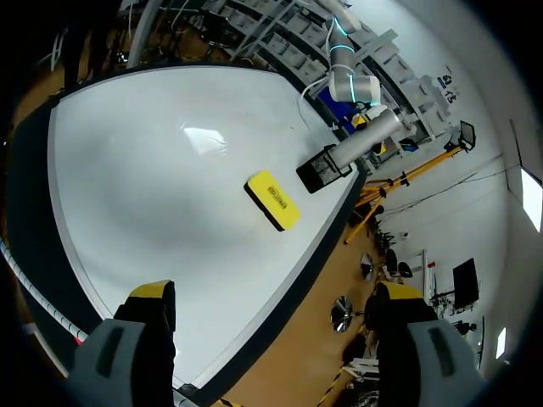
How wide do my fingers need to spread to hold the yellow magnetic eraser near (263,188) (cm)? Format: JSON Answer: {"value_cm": 5.6}
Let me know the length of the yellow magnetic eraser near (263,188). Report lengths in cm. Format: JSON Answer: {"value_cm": 10.9}
